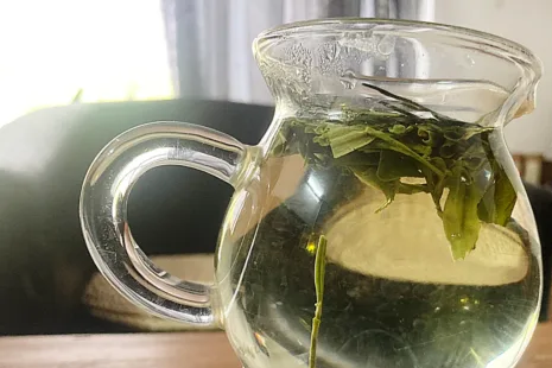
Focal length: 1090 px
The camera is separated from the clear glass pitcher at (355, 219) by 28.8 centimeters.
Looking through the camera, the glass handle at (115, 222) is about 31.1 centimeters away.
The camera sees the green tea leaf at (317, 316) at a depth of 28.8 centimeters.
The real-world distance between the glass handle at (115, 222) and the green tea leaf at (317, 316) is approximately 6.7 centimeters.
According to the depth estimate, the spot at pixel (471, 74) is 30.7 centimeters from the camera.
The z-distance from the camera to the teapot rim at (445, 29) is 29.6 centimeters.
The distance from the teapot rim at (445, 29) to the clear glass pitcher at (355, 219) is 5.8 centimeters.
